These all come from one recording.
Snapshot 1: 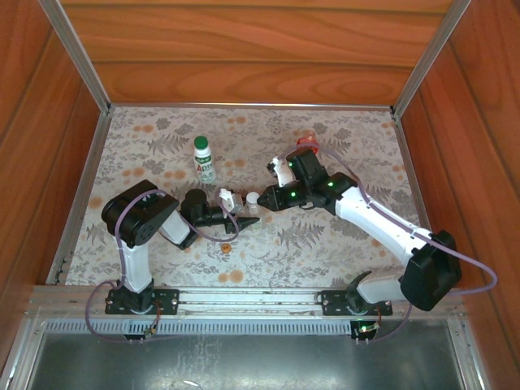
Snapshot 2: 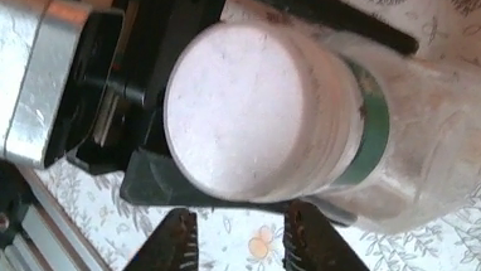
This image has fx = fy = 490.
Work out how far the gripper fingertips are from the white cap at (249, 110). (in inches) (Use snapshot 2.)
0.9 in.

